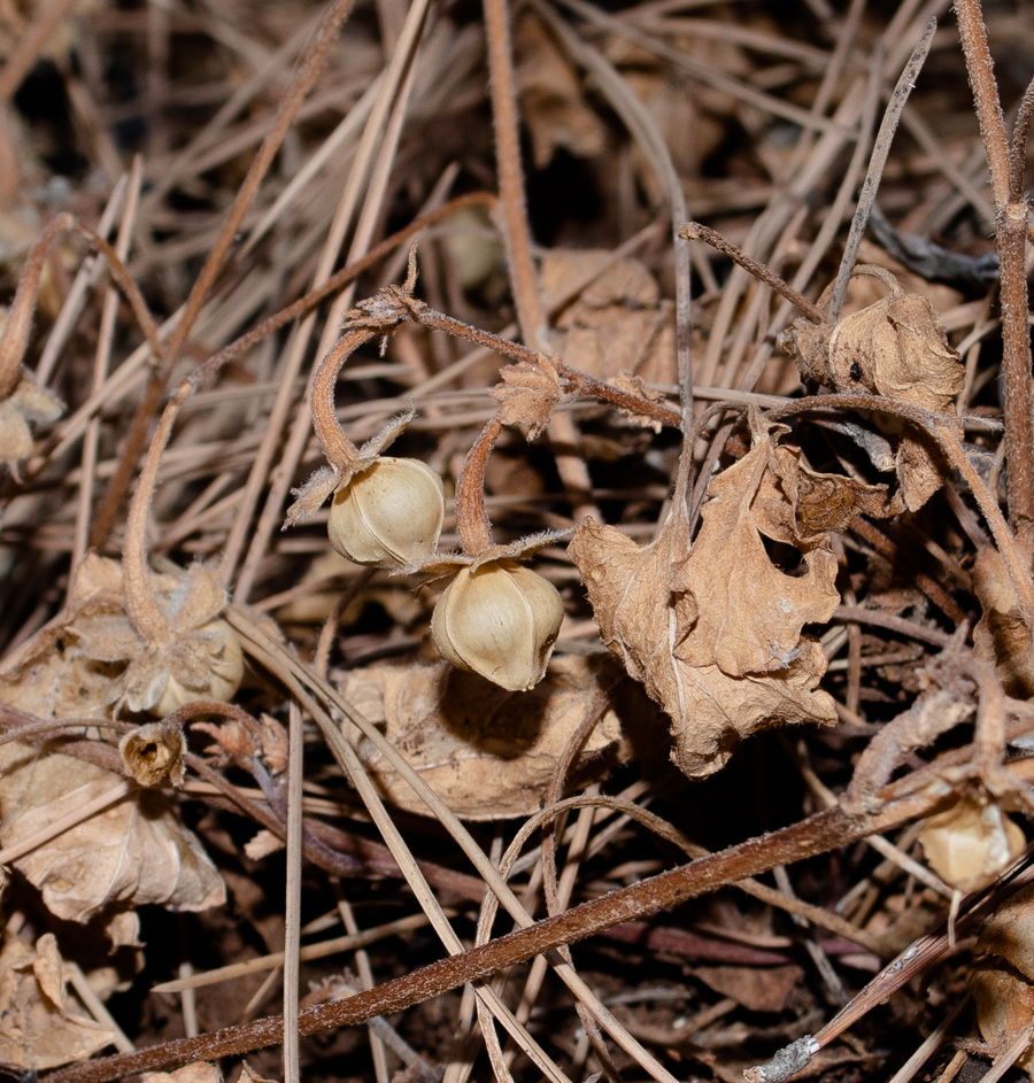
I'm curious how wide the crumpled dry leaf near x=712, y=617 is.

about 0.010 m

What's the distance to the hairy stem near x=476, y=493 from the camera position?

about 0.067 m

